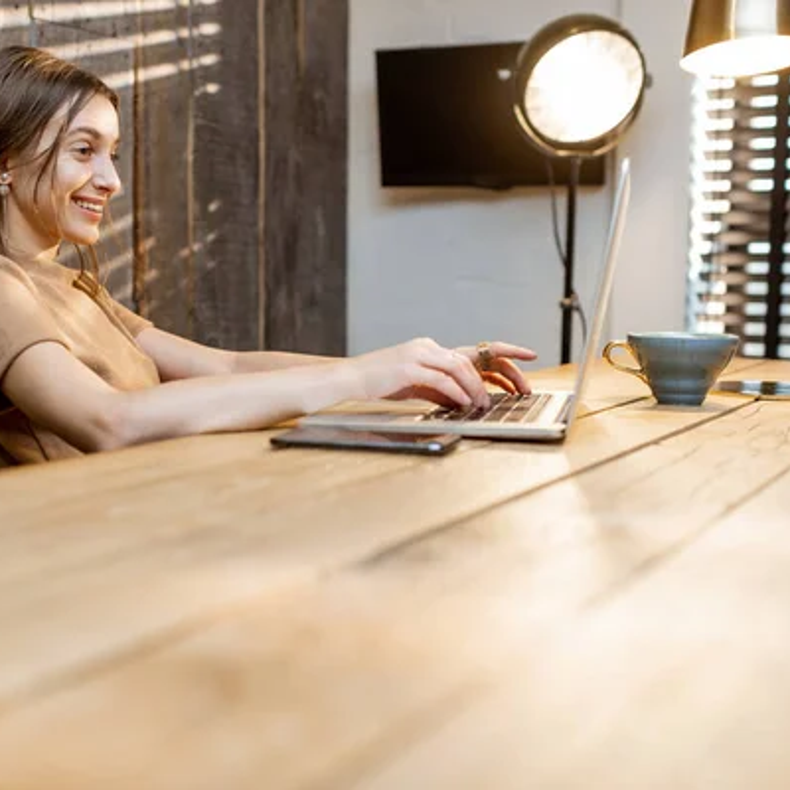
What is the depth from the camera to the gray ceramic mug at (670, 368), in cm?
155.5
